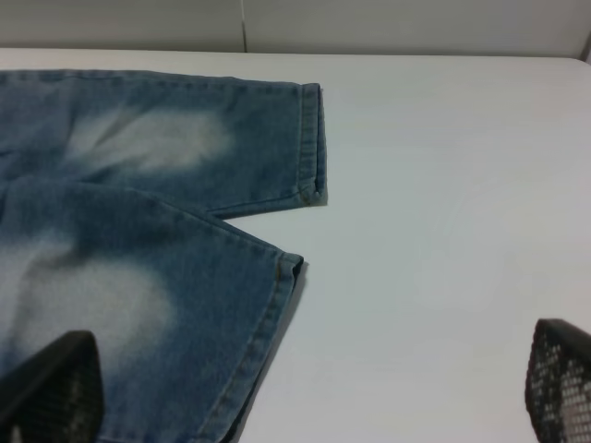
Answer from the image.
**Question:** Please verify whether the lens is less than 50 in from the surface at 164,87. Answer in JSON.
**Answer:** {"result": true}

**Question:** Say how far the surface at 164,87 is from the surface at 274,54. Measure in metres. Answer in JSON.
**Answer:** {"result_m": 0.138}

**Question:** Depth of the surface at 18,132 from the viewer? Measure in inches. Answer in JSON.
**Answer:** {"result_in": 22.1}

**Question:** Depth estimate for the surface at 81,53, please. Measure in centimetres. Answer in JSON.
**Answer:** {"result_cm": 67.0}

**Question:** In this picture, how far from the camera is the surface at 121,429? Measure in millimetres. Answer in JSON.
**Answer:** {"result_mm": 367}

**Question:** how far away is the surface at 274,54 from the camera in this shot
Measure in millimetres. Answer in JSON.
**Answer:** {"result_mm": 669}

